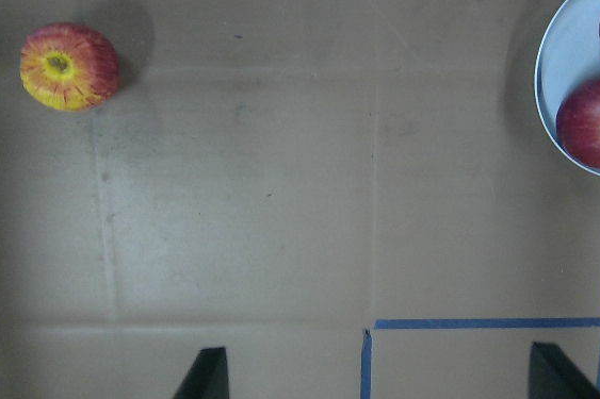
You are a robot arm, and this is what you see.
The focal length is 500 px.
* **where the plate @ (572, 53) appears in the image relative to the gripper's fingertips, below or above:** above
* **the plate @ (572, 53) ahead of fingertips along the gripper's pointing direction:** 28.7 cm
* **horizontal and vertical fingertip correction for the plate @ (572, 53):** 18.9 cm to the right and 13.9 cm up
